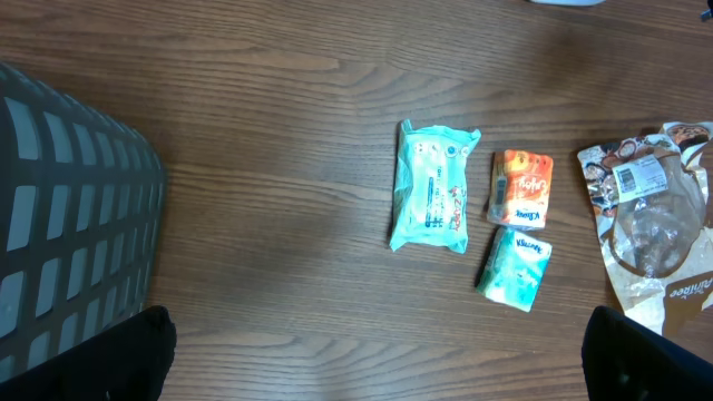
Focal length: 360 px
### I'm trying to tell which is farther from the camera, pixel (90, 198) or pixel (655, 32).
Pixel (655, 32), I'd say.

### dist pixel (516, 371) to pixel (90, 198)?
Roughly 16.9 inches.

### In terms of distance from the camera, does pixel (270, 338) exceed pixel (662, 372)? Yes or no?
Yes

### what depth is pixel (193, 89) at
Roughly 13.7 inches.

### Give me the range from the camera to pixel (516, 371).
Close to 15.9 inches.

